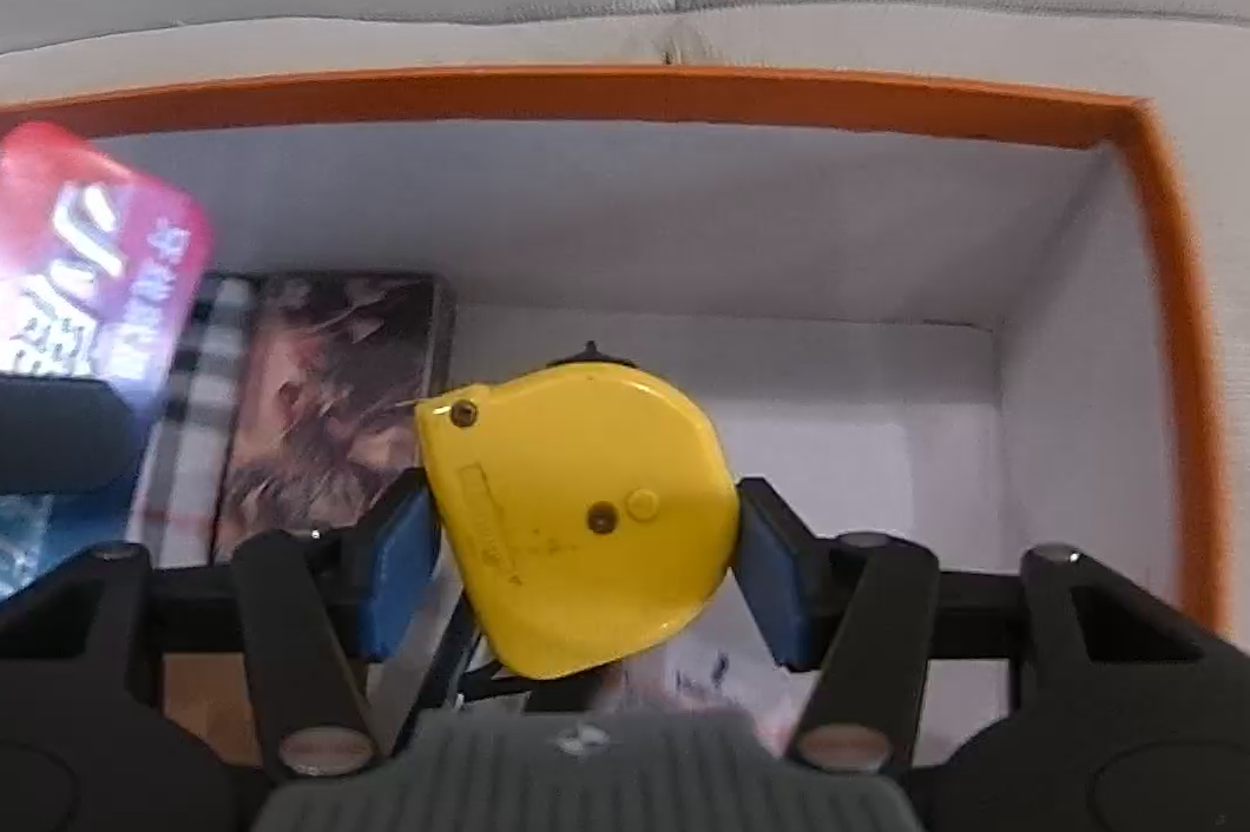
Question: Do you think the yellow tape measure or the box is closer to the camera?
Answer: yellow tape measure

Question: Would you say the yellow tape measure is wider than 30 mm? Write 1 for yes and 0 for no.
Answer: 1

